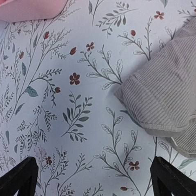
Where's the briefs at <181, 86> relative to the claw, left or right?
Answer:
right
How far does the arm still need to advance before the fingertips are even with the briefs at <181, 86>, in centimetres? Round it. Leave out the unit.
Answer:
2
